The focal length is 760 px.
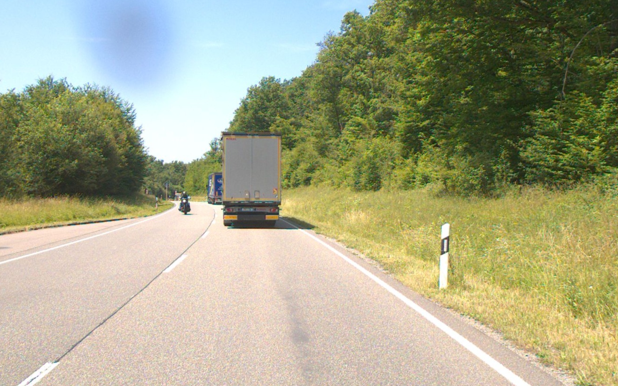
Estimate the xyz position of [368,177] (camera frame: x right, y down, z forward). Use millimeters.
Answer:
(4561, -1098, 58334)

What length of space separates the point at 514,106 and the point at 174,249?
20.4 metres

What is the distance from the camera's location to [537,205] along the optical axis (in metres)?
24.2

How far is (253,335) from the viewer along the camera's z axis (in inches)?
326

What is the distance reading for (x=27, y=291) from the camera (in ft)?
38.0

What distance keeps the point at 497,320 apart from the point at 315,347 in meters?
2.87

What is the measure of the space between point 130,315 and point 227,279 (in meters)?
4.26

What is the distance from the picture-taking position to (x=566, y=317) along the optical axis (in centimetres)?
1032

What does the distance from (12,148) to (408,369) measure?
163 feet

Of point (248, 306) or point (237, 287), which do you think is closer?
point (248, 306)

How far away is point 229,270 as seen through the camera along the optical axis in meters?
15.1

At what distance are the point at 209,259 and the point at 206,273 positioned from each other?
283cm

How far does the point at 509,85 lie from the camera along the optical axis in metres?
34.1

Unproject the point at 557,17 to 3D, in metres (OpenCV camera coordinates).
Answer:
(9.73, -6.59, 30.35)

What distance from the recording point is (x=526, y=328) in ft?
29.2

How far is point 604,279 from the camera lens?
10.2 metres

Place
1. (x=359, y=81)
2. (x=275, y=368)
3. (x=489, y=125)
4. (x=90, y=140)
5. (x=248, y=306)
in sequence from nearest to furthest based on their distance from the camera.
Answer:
(x=275, y=368)
(x=248, y=306)
(x=489, y=125)
(x=90, y=140)
(x=359, y=81)

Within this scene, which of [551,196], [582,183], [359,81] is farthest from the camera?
[359,81]

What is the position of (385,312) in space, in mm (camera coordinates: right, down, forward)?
(995, 1493, 9967)

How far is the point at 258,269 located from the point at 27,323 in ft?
23.0

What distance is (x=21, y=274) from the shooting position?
46.2ft

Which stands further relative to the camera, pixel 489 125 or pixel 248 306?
pixel 489 125

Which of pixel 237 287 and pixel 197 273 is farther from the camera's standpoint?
pixel 197 273
